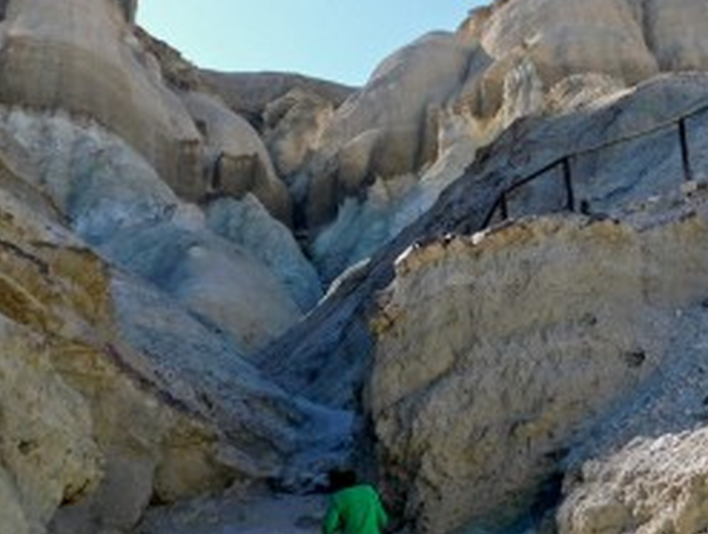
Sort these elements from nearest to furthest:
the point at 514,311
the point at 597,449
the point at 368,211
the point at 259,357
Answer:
the point at 597,449 < the point at 514,311 < the point at 259,357 < the point at 368,211

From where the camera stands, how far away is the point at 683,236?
1202 cm

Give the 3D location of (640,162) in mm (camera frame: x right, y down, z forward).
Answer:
(5711, -2087, 21989)

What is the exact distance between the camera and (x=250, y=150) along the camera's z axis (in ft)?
151

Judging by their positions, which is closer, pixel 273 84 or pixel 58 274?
pixel 58 274

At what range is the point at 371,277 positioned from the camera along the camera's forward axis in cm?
2522

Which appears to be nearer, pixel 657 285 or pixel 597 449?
pixel 597 449

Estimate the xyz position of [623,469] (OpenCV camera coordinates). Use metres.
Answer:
(2.15, 1.61, 8.89)

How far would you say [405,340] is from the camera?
40.3 feet

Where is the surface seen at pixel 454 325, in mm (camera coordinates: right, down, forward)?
(1070, 617, 11910)

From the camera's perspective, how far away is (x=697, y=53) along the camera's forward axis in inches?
1561

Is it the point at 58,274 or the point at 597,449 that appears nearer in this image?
the point at 597,449

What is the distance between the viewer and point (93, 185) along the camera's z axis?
35.8m

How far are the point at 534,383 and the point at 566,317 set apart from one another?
0.88 metres

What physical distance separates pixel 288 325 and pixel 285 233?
8613mm

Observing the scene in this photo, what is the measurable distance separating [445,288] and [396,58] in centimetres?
3491

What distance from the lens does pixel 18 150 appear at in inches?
996

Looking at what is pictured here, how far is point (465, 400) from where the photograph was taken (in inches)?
438

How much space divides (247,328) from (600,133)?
1022cm

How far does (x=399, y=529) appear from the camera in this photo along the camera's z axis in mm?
11292

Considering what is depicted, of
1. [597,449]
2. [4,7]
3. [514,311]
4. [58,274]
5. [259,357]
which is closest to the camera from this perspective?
[597,449]

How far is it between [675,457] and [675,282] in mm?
3575

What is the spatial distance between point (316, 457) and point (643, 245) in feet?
19.4
